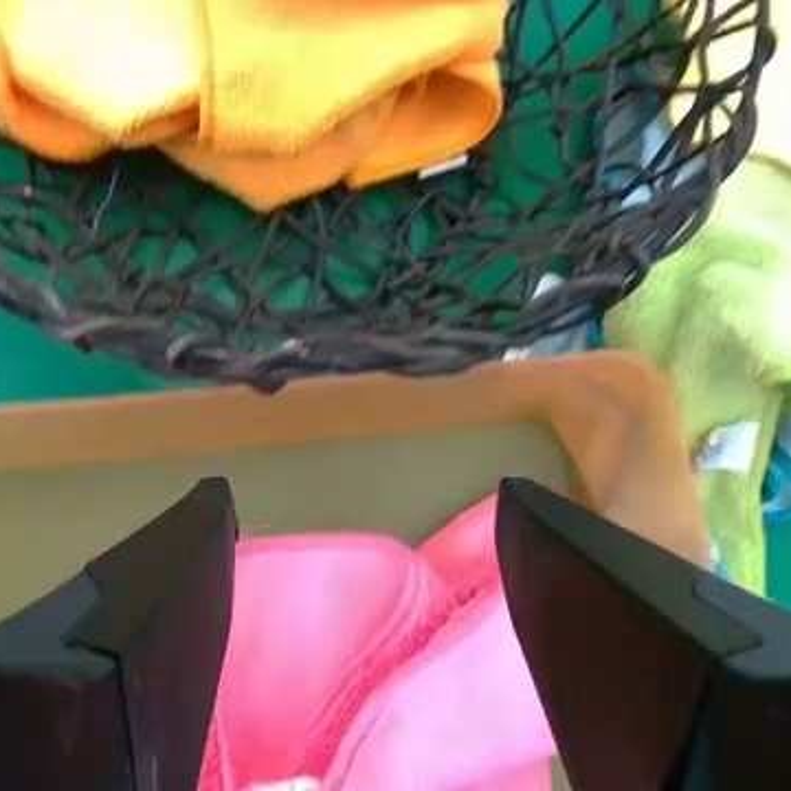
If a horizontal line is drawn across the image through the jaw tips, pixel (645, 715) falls below it.
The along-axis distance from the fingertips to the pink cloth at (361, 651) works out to 11.0cm.
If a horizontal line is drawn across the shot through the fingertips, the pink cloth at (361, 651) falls below it.
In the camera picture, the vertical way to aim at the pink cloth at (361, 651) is down.
